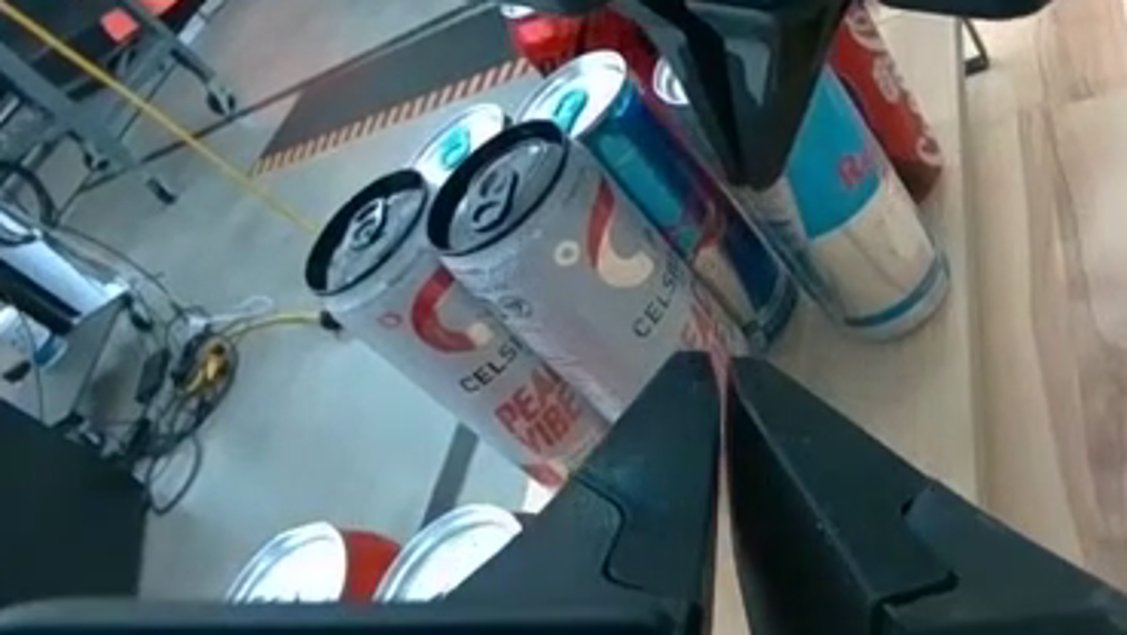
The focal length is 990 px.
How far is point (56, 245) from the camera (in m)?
3.15
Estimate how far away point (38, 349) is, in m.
3.22
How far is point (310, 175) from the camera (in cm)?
330.1
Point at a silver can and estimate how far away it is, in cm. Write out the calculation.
Position in the image: (548, 242)
Opposite edges: (526, 337), (643, 221)
Span in the image = √((643 − 526)² + (337 − 221)²) = 165 px
Real span ≈ 5.1 cm
Distance from the camera = focal length × real span ÷ span in the image = 990 × 5.1 ÷ 165 = 30.6 cm
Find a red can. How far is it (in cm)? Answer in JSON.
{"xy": [859, 59], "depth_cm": 36.7}
